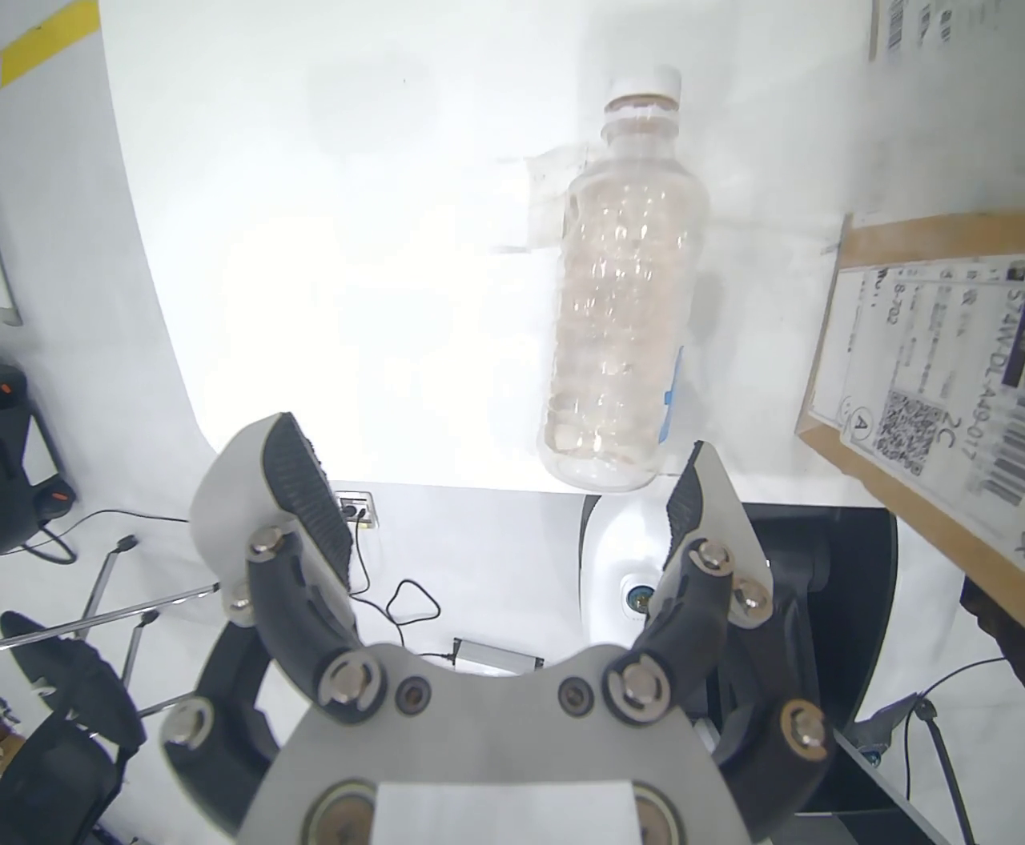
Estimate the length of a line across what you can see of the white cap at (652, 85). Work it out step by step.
Real size ≈ 2.7 cm
Opposite edges: (610, 86), (680, 85)
Apparent size = sqrt((680 - 610)^2 + (86 - 85)^2) = 70 px
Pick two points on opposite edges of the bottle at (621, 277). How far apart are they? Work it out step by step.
Real size ≈ 5.6 cm
Opposite edges: (562, 266), (692, 290)
Apparent size = sqrt((692 - 562)^2 + (290 - 266)^2) = 132 px
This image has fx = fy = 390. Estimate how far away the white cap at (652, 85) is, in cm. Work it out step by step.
Distance from the camera = focal length * real size / apparent size = 390 * 2.7 / 70 = 15.0 cm
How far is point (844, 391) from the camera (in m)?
0.178
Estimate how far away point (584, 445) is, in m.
0.190
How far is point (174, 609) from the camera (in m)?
1.446
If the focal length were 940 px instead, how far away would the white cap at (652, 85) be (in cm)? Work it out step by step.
Distance from the camera = focal length * real size / apparent size = 940 * 2.7 / 70 = 36.3 cm
